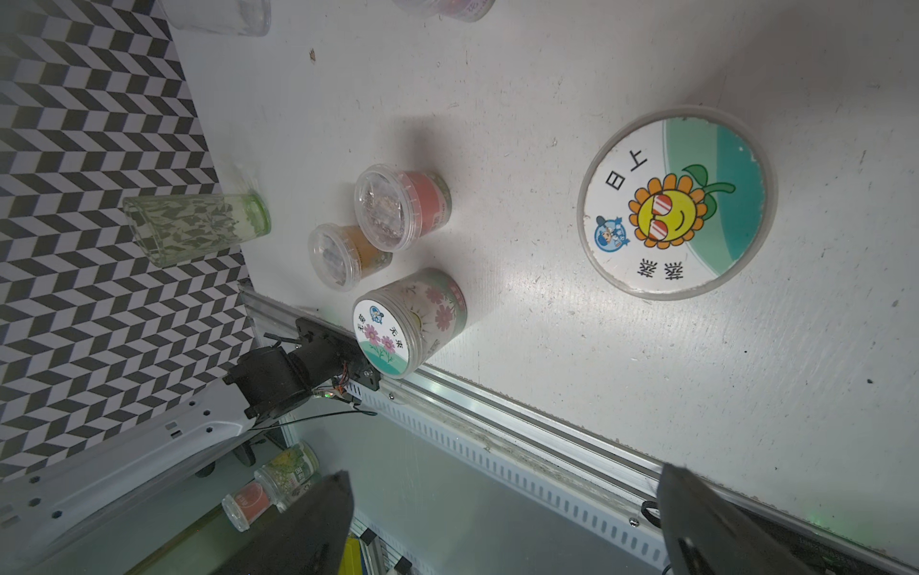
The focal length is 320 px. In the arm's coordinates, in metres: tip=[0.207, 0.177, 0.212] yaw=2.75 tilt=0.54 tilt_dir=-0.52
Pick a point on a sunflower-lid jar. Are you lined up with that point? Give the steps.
Sunflower-lid jar: at (676, 203)
Going straight down, the gripper lands at: (614, 277)
Error right in the image ≈ 0.033 m
Error up in the image ≈ 0.065 m
Image right, in the arm's axes = (cos(yaw), sin(yaw)) = (cos(2.75), sin(2.75)) = (-0.924, 0.382)
Image up, in the arm's axes = (-sin(yaw), cos(yaw)) = (-0.382, -0.924)
Move = error right * image right + error up * image up = 0.033 * (-0.924, 0.382) + 0.065 * (-0.382, -0.924) = (-0.055, -0.047) m
Target = tip + move = (0.207, 0.177) + (-0.055, -0.047) = (0.152, 0.130) m
Distance to move = sqrt((-0.055)^2 + (-0.047)^2) = 0.072 m
Lined up (within 0.02 m)? 0.072 >= 0.02, so no
